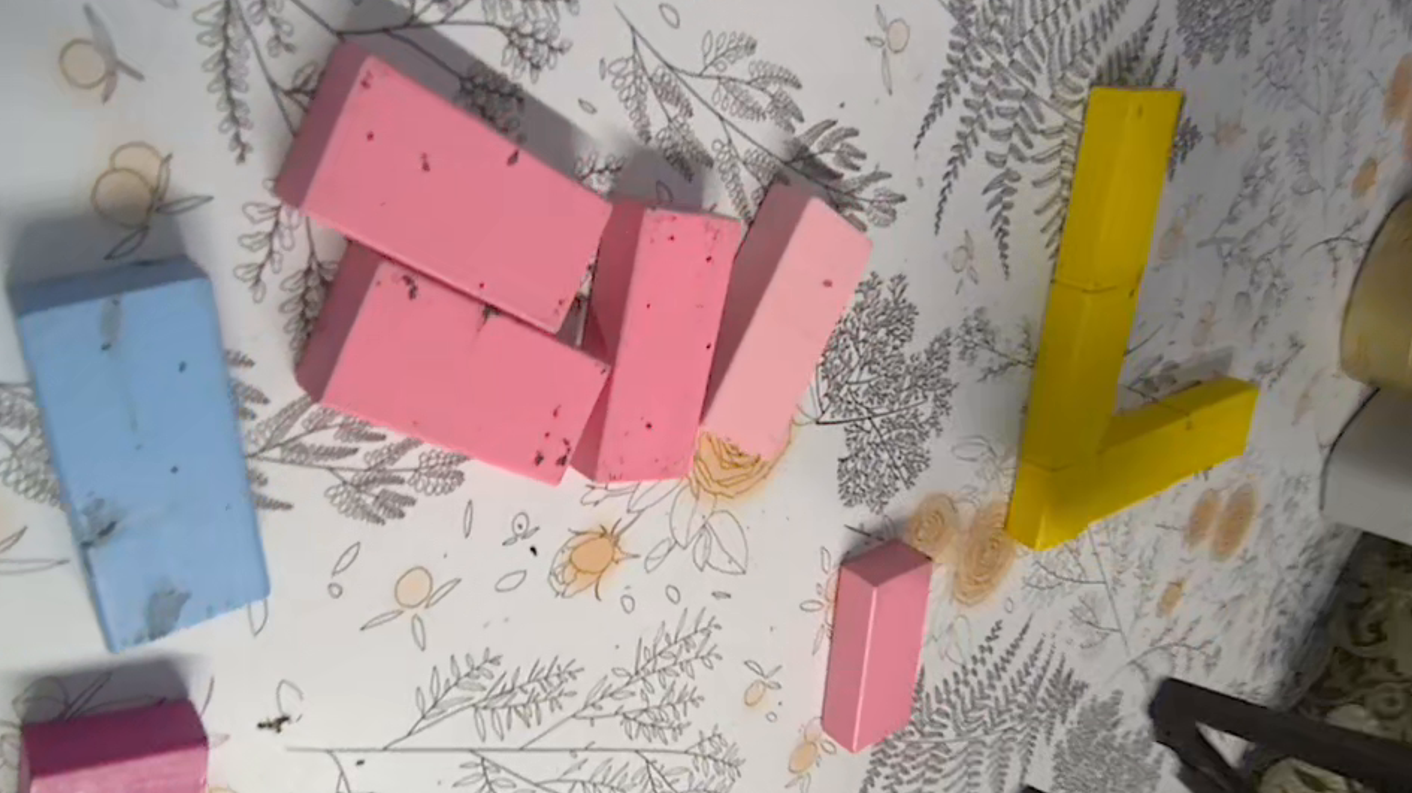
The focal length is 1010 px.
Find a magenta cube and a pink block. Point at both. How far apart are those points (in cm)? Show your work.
Magenta cube: at (114, 772), depth ≈ 18.2 cm
Pink block: at (404, 168), depth ≈ 17.9 cm
Gap across the image ≈ 11.5 cm
Depth gap = 18.2 − 17.9 = 0.3 cm
Total distance = √(gap across the image² + depth gap²) = √(11.5² + 0.3²) = 11.5 cm
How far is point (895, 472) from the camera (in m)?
0.321
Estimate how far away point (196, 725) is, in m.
0.194
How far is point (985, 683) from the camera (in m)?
0.400
